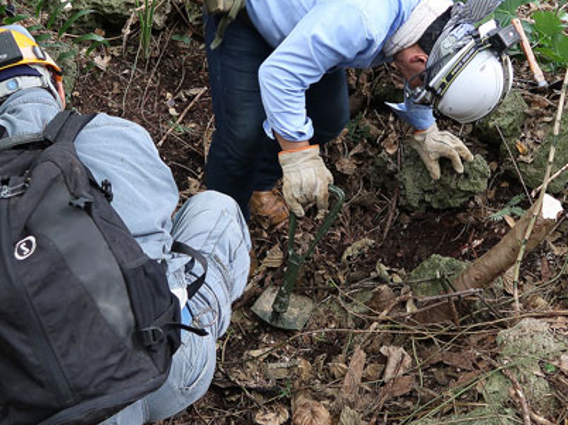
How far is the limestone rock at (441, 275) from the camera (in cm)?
299.6
